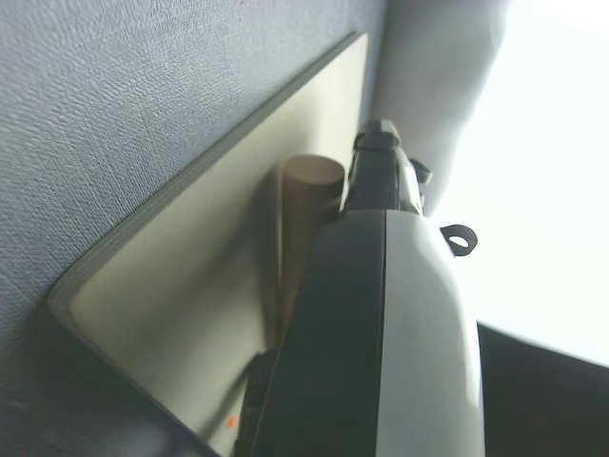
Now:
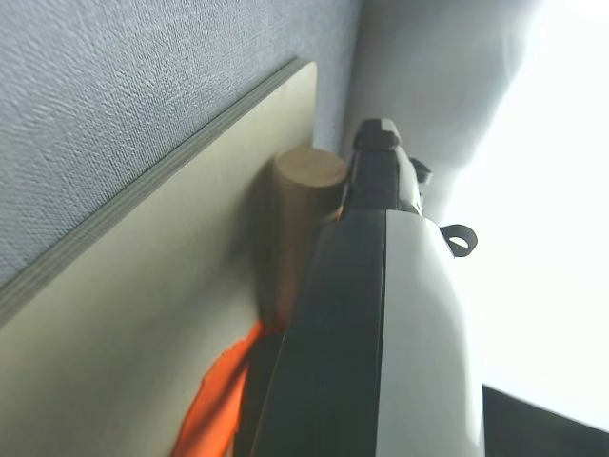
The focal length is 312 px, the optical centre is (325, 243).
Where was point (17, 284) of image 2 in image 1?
[272, 104]
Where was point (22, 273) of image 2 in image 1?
[272, 101]
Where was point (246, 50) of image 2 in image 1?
[337, 21]
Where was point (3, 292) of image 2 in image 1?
[268, 106]
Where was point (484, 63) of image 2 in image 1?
[475, 36]
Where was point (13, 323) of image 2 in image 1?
[274, 117]
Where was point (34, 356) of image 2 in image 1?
[274, 141]
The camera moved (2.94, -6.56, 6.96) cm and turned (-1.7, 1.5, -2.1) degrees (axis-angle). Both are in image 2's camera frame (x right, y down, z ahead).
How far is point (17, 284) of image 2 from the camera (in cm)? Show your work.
Same point in image 1: (272, 104)
Lens distortion: small
Without the rotation = (272, 104) rotated by (1.7, -1.5, 2.1) degrees = (268, 90)
Disparity in x = 268 − 17 = 251 px
Pixels from centre = 268 − 325 = -57 px
Depth = (focal length × move right − pixels from centre × move ahead) ÷ disparity = (312 × 2.94 − (-57) × 6.96) ÷ 251 = (917.28 − (-396.72)) ÷ 251 = 1314 ÷ 251 = 5.2 cm
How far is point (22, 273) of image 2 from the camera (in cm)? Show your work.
Same point in image 1: (272, 101)
Lens distortion: small
Without the rotation = (272, 101) rotated by (1.7, -1.5, 2.1) degrees = (268, 87)
Disparity in x = 268 − 22 = 246 px
Pixels from centre = 268 − 325 = -57 px
Depth = (focal length × move right − pixels from centre × move ahead) ÷ disparity = (312 × 2.94 − (-57) × 6.96) ÷ 246 = (917.28 − (-396.72)) ÷ 246 = 1314 ÷ 246 = 5.3 cm
